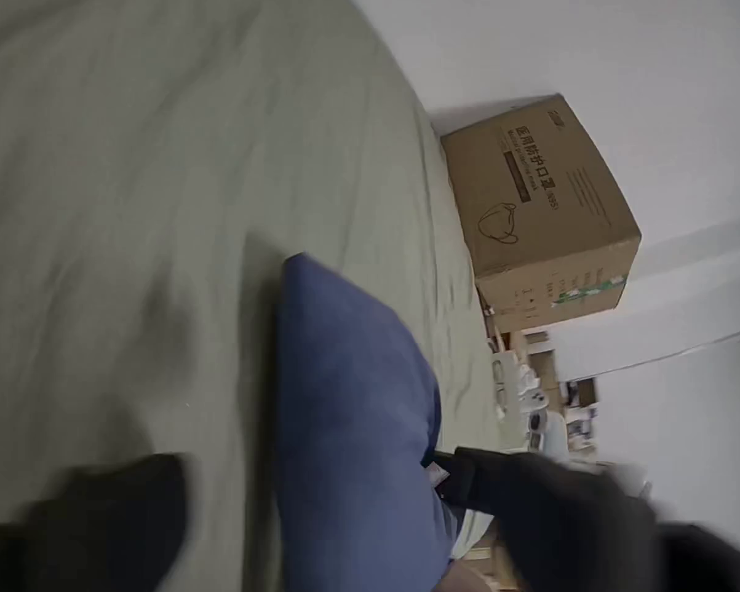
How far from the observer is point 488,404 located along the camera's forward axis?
73.9cm

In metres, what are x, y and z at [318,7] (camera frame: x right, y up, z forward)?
(-0.067, 0.436, 0.408)

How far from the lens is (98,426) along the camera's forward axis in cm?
8.3

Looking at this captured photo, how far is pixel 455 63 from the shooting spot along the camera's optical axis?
92.0cm

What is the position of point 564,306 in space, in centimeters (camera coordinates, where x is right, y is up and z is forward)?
(68.2, -3.3, 111.3)

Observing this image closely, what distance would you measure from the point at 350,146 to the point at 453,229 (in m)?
0.501

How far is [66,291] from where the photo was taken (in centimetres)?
8.4

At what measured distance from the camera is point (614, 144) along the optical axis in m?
1.173

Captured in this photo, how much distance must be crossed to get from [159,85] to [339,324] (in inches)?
6.21

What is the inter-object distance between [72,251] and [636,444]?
356.3 cm

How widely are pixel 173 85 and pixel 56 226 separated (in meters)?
0.106

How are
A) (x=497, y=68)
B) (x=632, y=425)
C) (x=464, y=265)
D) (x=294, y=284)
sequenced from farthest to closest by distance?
(x=632, y=425), (x=497, y=68), (x=464, y=265), (x=294, y=284)

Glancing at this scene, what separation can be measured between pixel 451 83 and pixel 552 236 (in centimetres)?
58.4

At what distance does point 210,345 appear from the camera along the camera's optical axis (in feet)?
0.441

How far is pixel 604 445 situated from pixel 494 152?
2.757 m

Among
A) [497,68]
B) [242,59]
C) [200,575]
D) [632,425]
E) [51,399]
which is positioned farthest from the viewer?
[632,425]

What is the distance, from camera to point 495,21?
77.4 centimetres

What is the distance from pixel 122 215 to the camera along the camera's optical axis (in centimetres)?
10.9

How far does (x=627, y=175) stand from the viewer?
1323 millimetres

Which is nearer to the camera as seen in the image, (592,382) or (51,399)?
(51,399)

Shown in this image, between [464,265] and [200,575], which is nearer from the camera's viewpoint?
[200,575]

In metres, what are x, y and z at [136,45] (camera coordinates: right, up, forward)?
(-0.117, 0.132, 0.123)

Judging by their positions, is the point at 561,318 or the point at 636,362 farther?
the point at 636,362
